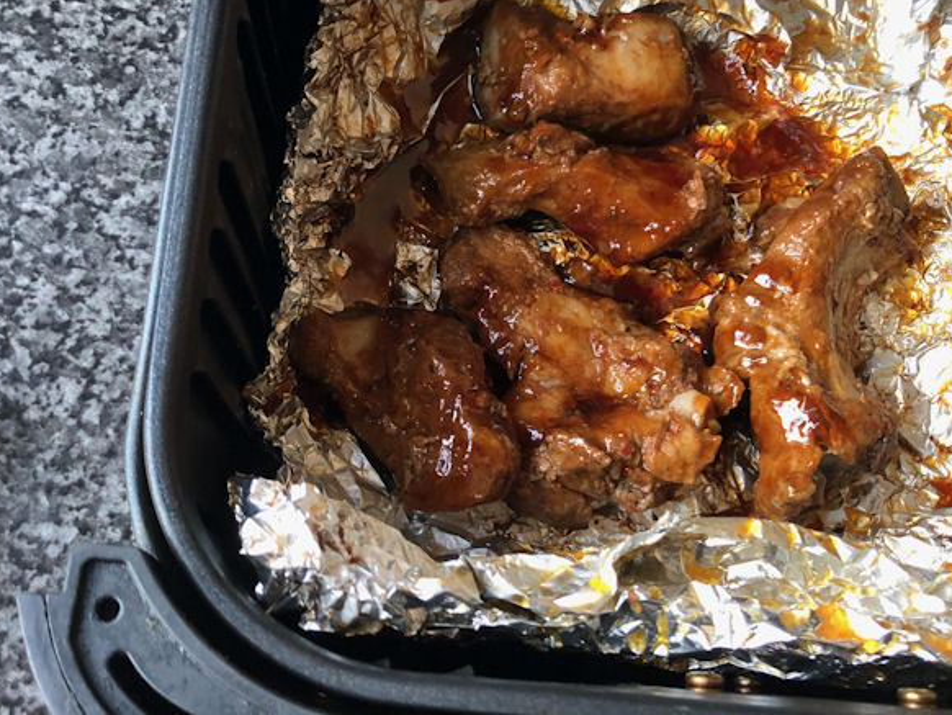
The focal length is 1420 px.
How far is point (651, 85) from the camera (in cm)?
36.7
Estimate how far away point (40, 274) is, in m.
0.357
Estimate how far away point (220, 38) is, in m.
0.316
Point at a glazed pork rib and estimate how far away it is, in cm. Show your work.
Location: (815, 329)
Edges: (772, 516), (857, 156)
Span in pixels = sqrt((857 - 772)^2 + (516 - 156)^2) = 370 px
Real span ≈ 9.0 cm
Distance = focal length * real span / span in pixels = 1420 * 9.0 / 370 = 34.5 cm
